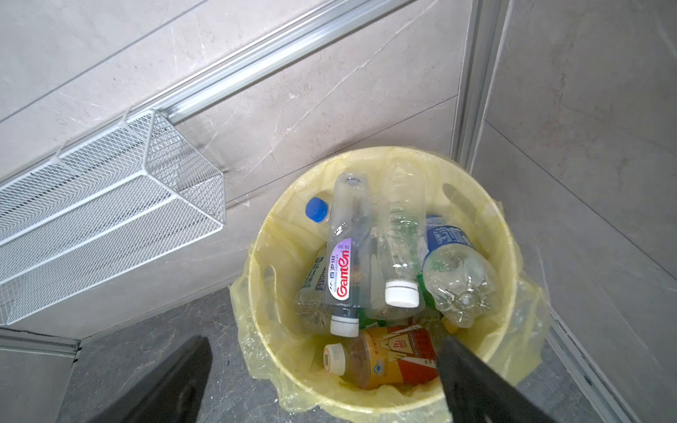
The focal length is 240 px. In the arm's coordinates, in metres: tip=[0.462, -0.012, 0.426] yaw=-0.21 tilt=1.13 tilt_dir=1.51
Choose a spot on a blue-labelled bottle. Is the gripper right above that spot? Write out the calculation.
Blue-labelled bottle: at (445, 238)
Going straight down, the gripper lands at: (380, 380)
Error right in the picture ≈ 0.091 m
Error up in the picture ≈ 0.109 m
Picture right, in the arm's axes = (cos(yaw), sin(yaw)) = (cos(-0.21), sin(-0.21)) = (0.978, -0.208)
Picture up, in the arm's axes = (-sin(yaw), cos(yaw)) = (0.208, 0.978)
Move = error right × picture right + error up × picture up = 0.091 × (0.978, -0.208) + 0.109 × (0.208, 0.978) = (0.112, 0.088) m
Goal = tip + move = (0.462, -0.012) + (0.112, 0.088) = (0.574, 0.076) m
Distance to move = √(0.112² + 0.088²) = 0.142 m
Lined up (within 0.02 m)? 0.142 ≥ 0.02, so no
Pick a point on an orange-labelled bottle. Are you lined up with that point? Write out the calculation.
Orange-labelled bottle: at (395, 360)
Going straight down, the gripper lands at: (380, 380)
Error right in the picture ≈ 0.019 m
Error up in the picture ≈ 0.017 m
Picture right, in the arm's axes = (cos(yaw), sin(yaw)) = (cos(-0.21), sin(-0.21)) = (0.978, -0.208)
Picture up, in the arm's axes = (-sin(yaw), cos(yaw)) = (0.208, 0.978)
Move = error right × picture right + error up × picture up = 0.019 × (0.978, -0.208) + 0.017 × (0.208, 0.978) = (0.022, 0.013) m
Goal = tip + move = (0.462, -0.012) + (0.022, 0.013) = (0.484, 0.001) m
Distance to move = √(0.022² + 0.013²) = 0.026 m
Lined up (within 0.02 m)? 0.026 ≥ 0.02, so no
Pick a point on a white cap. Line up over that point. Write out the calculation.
White cap: at (345, 326)
Going straight down, the gripper lands at: (380, 380)
Error right in the picture ≈ -0.024 m
Error up in the picture ≈ 0.043 m
Picture right, in the arm's axes = (cos(yaw), sin(yaw)) = (cos(-0.21), sin(-0.21)) = (0.978, -0.208)
Picture up, in the arm's axes = (-sin(yaw), cos(yaw)) = (0.208, 0.978)
Move = error right × picture right + error up × picture up = -0.024 × (0.978, -0.208) + 0.043 × (0.208, 0.978) = (-0.015, 0.047) m
Goal = tip + move = (0.462, -0.012) + (-0.015, 0.047) = (0.447, 0.035) m
Distance to move = √((-0.015)² + 0.047²) = 0.049 m
Already lined up (within 0.02 m)? 0.049 ≥ 0.02, so no
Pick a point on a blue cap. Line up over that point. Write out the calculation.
Blue cap: at (317, 209)
Going straight down, the gripper lands at: (380, 380)
Error right in the picture ≈ -0.053 m
Error up in the picture ≈ 0.187 m
Picture right, in the arm's axes = (cos(yaw), sin(yaw)) = (cos(-0.21), sin(-0.21)) = (0.978, -0.208)
Picture up, in the arm's axes = (-sin(yaw), cos(yaw)) = (0.208, 0.978)
Move = error right × picture right + error up × picture up = -0.053 × (0.978, -0.208) + 0.187 × (0.208, 0.978) = (-0.013, 0.194) m
Goal = tip + move = (0.462, -0.012) + (-0.013, 0.194) = (0.449, 0.182) m
Distance to move = √((-0.013)² + 0.194²) = 0.194 m
Already lined up (within 0.02 m)? 0.194 ≥ 0.02, so no
